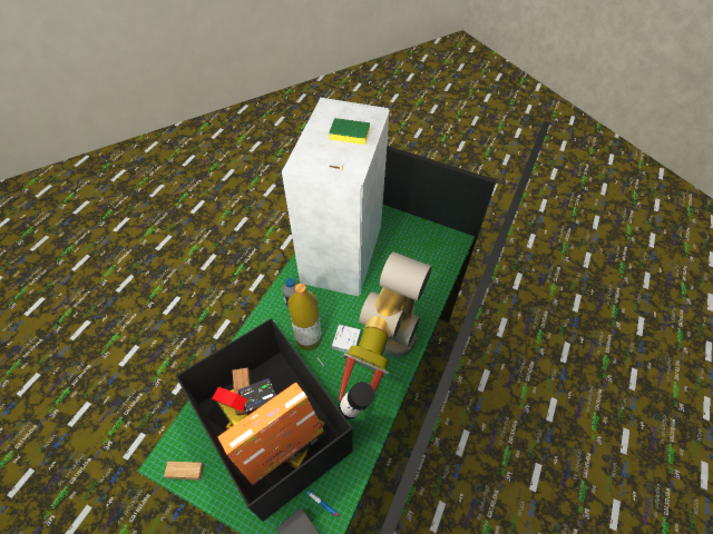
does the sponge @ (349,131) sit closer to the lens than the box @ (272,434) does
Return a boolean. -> false
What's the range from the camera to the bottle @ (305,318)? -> 1.36 meters
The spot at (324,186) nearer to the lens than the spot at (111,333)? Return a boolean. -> true
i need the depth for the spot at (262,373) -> 1.48 meters
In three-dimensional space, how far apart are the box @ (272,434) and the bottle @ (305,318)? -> 0.37 meters
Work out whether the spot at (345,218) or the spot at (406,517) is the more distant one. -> the spot at (406,517)
